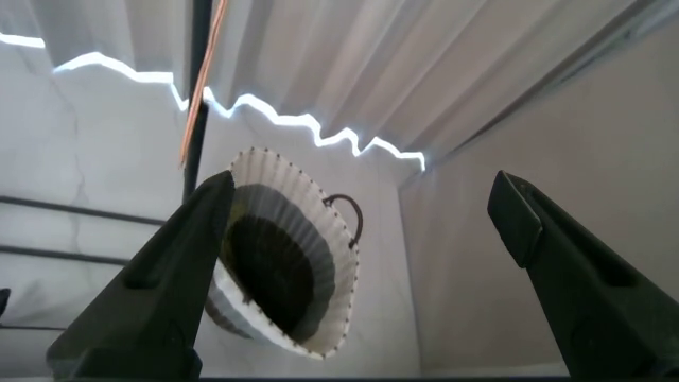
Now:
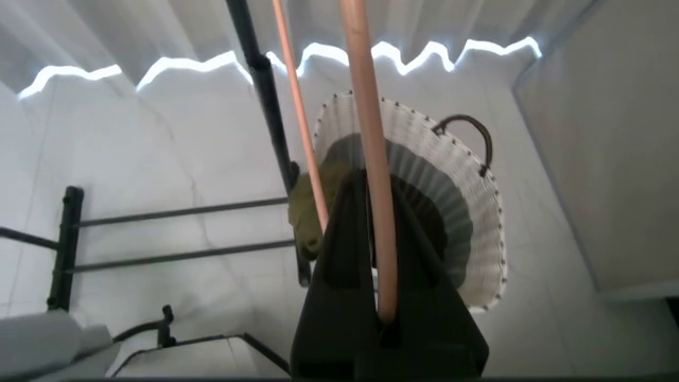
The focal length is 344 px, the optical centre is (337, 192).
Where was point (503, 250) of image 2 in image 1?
[349, 311]
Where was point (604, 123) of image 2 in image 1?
[452, 234]
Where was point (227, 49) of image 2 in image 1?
[167, 69]
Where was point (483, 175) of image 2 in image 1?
[351, 247]
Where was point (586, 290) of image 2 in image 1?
[414, 367]
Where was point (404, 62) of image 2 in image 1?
[321, 136]
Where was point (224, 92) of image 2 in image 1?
[148, 106]
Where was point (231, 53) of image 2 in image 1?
[170, 75]
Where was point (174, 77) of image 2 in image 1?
[101, 74]
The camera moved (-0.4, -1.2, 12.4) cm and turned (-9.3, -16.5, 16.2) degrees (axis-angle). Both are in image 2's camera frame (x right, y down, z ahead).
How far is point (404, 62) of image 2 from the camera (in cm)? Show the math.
Match in image 1: (321, 136)
Lens distortion: small
Without the rotation = (321, 136) rotated by (9.3, 16.5, -16.2) degrees = (397, 68)
Parallax in x = 397 - 404 = -7 px, too small to triangulate
Depth by eye ≈ 131.6 cm
